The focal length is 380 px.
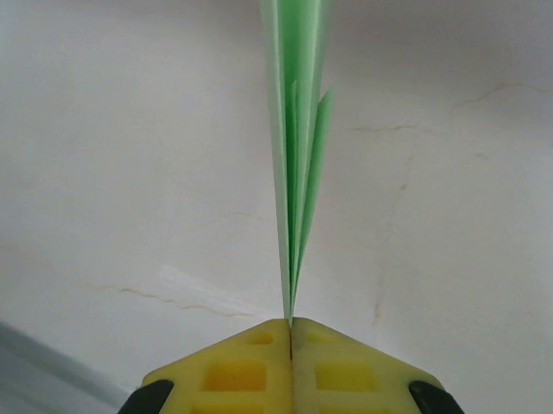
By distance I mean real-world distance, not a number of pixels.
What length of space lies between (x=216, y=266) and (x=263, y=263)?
0.107 ft

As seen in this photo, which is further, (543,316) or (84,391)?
(84,391)

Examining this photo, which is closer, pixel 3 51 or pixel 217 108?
pixel 217 108

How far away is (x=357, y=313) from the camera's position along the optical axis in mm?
229

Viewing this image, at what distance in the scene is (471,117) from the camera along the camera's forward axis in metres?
0.210

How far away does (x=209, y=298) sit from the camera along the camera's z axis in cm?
25.3

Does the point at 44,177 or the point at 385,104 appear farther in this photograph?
the point at 44,177

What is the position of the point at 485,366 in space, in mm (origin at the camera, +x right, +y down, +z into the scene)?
(117, 90, 212)

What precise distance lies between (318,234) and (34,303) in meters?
0.220

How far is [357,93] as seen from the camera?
226 millimetres

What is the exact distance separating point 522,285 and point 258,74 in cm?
19.7

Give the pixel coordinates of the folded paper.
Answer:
[298, 115]

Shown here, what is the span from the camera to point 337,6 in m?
0.227

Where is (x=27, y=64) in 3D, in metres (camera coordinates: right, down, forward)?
(-0.185, -0.106, 0.286)

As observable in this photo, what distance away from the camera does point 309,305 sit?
236 millimetres

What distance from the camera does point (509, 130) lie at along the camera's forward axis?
205mm

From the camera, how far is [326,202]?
0.761 ft

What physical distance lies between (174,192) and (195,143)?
36 mm
